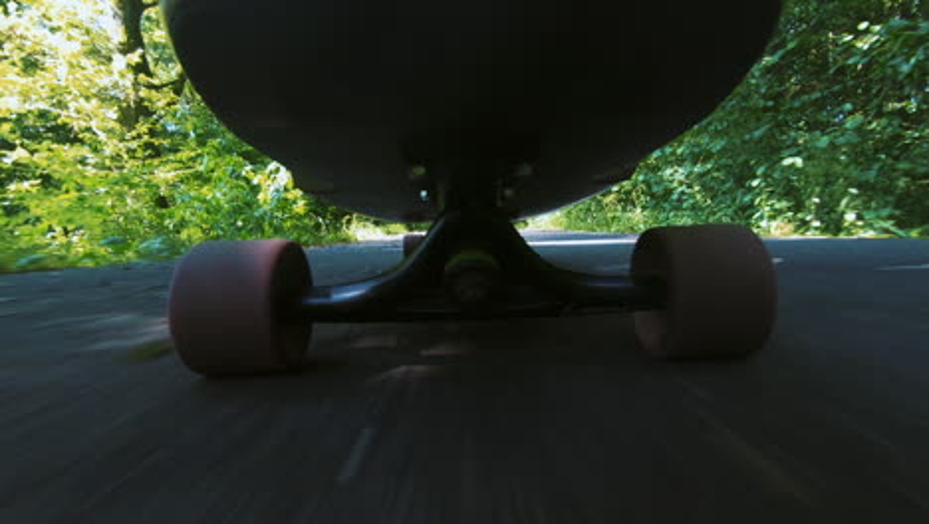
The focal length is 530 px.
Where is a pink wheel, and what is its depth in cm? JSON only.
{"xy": [705, 290], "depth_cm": 20.7}
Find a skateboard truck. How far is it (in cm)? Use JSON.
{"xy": [473, 284], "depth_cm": 20.6}
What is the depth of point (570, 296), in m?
0.218
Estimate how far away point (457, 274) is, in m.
0.207
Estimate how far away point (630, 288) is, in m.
0.217
